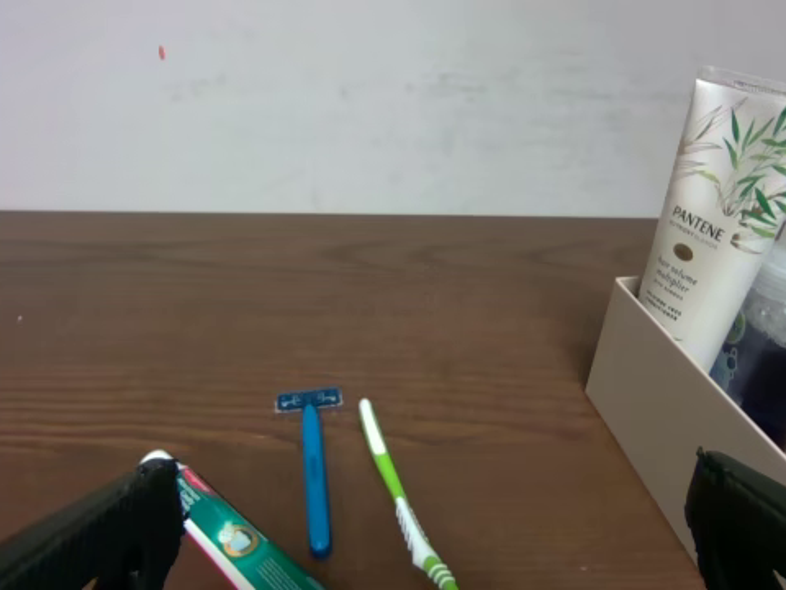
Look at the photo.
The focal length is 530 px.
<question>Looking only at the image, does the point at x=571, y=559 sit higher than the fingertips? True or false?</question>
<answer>false</answer>
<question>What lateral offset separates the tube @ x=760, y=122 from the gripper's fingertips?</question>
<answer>right by 149 mm</answer>
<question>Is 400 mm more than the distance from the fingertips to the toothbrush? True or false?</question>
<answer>true</answer>
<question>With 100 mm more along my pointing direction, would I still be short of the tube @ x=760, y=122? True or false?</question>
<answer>true</answer>
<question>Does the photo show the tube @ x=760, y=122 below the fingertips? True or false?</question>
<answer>false</answer>
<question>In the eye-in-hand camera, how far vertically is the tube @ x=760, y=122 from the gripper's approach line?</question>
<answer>up by 39 mm</answer>
